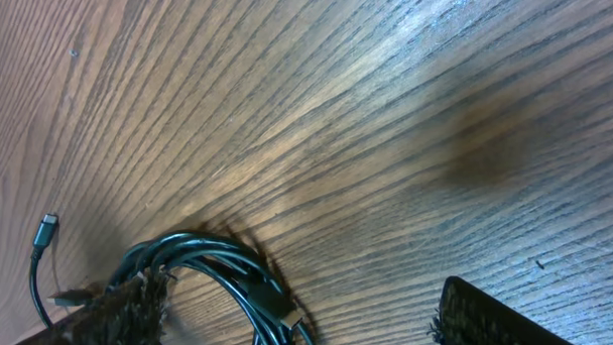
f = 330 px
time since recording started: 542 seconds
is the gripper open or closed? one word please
open
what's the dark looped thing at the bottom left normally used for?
charging or connecting devices
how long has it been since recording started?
it's been 542 seconds since recording started.
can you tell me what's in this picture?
a bundled dark cable with metal-tipped plugs lies on a brown wood-grain surface, with dark gripper fingers at the bottom edge.
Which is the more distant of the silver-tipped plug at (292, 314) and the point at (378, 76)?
silver-tipped plug at (292, 314)
